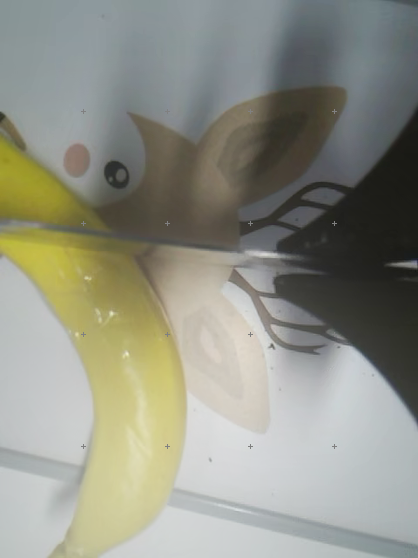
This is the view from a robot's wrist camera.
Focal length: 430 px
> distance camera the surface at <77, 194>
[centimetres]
17.0
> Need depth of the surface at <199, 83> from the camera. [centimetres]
16.8
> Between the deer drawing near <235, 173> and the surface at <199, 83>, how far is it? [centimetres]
3.8
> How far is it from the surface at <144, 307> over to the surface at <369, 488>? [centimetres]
11.6
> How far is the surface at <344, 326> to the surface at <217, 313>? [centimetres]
8.9
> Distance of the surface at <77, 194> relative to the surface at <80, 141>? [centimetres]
2.1
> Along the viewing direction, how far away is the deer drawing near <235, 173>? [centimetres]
16.8
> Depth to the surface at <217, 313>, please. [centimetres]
16.9
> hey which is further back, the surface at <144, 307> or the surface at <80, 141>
surface at <80, 141>
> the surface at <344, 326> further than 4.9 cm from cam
Yes.
